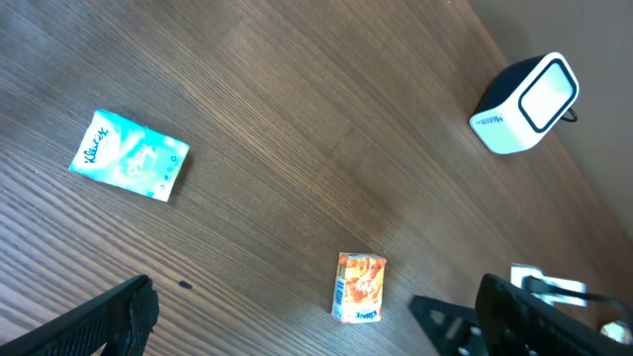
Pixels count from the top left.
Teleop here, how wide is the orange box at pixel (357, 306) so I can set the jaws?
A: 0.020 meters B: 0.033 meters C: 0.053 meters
C: 0.053 meters

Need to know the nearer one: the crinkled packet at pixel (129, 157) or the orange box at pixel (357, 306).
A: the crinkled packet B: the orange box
A: the crinkled packet

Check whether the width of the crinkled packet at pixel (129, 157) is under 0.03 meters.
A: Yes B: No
B: No

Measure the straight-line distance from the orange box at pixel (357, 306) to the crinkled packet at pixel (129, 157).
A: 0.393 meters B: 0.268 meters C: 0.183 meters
B: 0.268 meters

